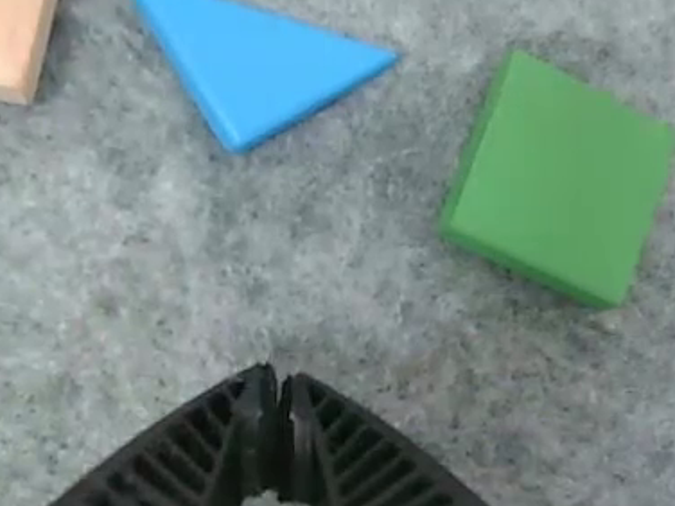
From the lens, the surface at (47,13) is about 0.131 metres away.
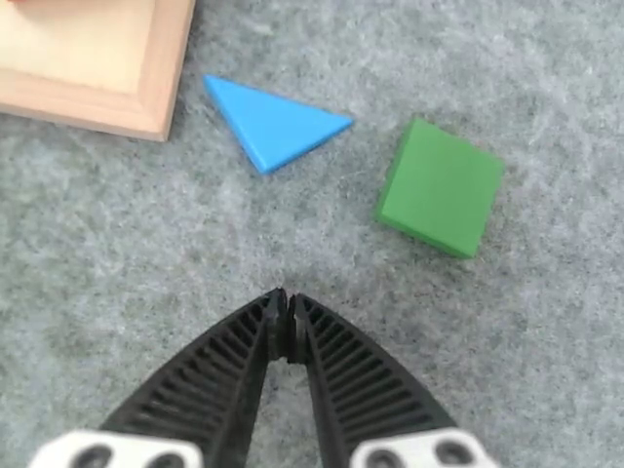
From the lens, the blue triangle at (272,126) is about 0.136 metres away.
